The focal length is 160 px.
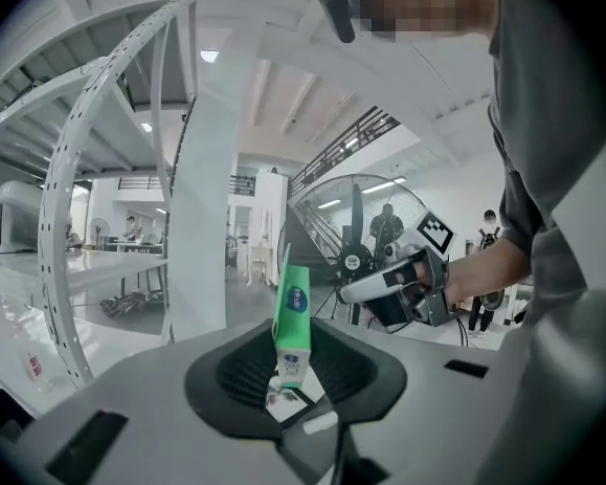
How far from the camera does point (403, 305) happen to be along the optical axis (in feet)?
0.740

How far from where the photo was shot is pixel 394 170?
112.13 inches

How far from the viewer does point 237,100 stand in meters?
0.555

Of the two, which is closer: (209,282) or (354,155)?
(209,282)

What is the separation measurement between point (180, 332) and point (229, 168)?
0.705 m

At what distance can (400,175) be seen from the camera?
2.998m

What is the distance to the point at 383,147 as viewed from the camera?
7.536ft

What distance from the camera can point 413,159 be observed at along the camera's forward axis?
2.414 m

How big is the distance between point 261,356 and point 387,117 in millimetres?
3552

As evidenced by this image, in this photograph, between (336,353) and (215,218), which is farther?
(215,218)

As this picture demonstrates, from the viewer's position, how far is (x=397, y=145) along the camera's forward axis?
2.065 m

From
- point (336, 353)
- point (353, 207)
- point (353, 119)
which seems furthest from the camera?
point (353, 119)

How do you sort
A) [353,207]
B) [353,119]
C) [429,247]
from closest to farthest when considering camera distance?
[429,247], [353,207], [353,119]

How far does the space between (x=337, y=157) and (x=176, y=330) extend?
4.157 m

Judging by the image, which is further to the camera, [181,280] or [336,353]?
[181,280]

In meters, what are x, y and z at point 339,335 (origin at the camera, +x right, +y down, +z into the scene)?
(0.021, 0.052, 0.080)

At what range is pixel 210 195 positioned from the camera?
0.538 metres

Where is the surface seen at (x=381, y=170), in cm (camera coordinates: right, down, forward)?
(158.9, -143.6, 284.8)

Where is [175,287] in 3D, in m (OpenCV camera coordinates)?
(-0.479, 0.174, 0.478)

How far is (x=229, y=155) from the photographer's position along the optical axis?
0.563 m

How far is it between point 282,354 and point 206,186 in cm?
63.8

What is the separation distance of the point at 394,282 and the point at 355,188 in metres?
0.564

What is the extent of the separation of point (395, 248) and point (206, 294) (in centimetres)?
63.0
